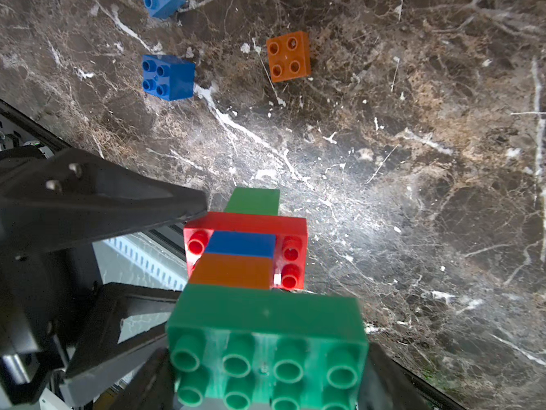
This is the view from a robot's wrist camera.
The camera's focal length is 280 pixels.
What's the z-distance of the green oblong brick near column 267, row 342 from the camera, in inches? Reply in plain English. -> The z-distance from the camera to the green oblong brick near column 267, row 342 is 3.4 in.
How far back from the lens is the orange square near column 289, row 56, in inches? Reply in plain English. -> Relative to the camera, the orange square near column 289, row 56 sits at a depth of 9.1 in.
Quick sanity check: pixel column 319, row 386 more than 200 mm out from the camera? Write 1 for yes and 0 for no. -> 0
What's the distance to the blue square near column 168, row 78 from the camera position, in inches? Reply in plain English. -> From the viewpoint of this photo, the blue square near column 168, row 78 is 10.1 in away.
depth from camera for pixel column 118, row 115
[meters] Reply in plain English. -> In camera coordinates, pixel column 118, row 115 has a depth of 0.344 m.
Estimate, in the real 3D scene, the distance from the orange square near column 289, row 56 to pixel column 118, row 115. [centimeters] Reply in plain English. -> Straight-line distance, the orange square near column 289, row 56 to pixel column 118, row 115: 23.8 cm.
